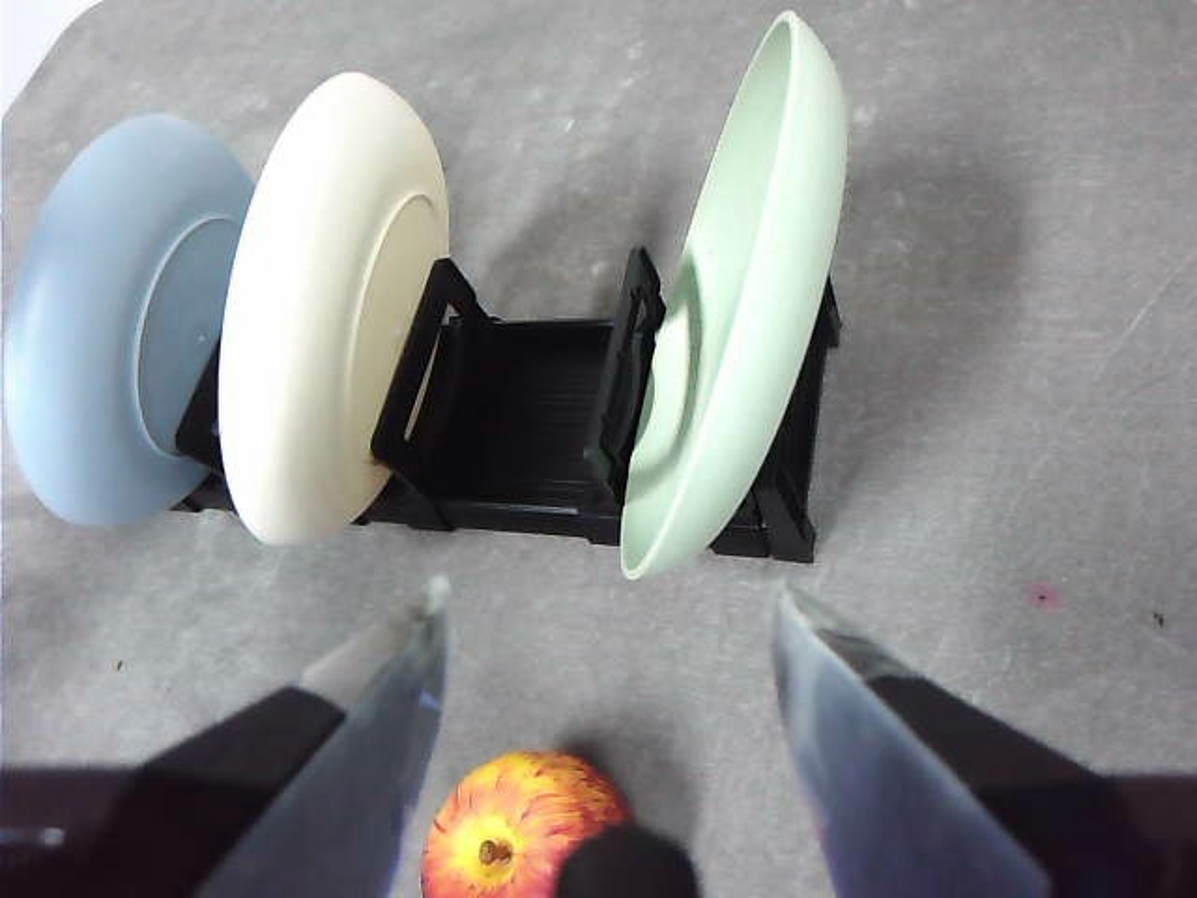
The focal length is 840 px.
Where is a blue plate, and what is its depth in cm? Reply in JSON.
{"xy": [118, 304], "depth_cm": 34.5}
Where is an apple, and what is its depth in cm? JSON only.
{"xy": [505, 833], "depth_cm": 27.8}
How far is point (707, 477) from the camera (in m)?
0.228
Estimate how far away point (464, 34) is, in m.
0.602
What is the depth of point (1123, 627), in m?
0.296
